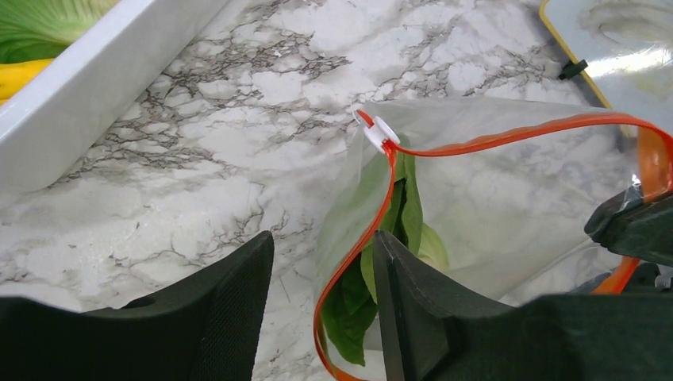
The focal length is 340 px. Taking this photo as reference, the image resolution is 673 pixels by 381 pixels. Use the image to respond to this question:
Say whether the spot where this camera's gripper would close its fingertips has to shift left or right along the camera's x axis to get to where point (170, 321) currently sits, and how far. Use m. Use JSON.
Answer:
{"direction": "left", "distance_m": 0.021}

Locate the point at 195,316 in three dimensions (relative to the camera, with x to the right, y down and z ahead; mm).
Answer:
(-28, 24, 67)

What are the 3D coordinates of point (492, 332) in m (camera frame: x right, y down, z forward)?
(0.020, 0.018, 0.044)

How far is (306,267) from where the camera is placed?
0.374m

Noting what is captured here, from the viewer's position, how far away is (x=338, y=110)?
1.363 ft

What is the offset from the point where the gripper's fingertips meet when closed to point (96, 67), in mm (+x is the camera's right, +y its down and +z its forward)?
(-153, -102, 75)

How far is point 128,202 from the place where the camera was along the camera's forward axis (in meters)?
0.331

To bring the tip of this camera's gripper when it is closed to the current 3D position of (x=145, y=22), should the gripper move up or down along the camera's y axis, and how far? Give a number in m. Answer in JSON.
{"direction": "up", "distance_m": 0.141}

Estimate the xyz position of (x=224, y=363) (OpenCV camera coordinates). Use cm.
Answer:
(-2.8, 4.1, 8.3)

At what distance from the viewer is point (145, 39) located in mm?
265

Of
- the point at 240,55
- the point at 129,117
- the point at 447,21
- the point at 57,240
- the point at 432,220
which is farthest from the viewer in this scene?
the point at 447,21

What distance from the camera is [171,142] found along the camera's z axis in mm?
351

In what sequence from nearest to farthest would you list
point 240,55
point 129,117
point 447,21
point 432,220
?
point 129,117
point 240,55
point 432,220
point 447,21

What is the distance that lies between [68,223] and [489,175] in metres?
0.483

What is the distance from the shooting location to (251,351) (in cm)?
11.2

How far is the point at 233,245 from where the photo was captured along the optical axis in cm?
35.4

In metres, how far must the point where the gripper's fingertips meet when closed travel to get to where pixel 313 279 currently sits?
0.237

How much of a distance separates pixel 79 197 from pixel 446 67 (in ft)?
1.508

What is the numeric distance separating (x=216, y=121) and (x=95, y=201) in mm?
138

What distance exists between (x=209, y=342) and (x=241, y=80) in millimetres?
359

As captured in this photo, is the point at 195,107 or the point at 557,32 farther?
the point at 557,32

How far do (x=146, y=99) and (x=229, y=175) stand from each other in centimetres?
11.4

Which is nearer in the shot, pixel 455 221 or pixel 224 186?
pixel 224 186

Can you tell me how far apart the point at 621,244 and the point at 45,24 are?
0.373 metres

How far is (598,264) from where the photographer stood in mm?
503

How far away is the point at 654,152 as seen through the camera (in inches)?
4.79

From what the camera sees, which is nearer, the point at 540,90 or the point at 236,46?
the point at 236,46
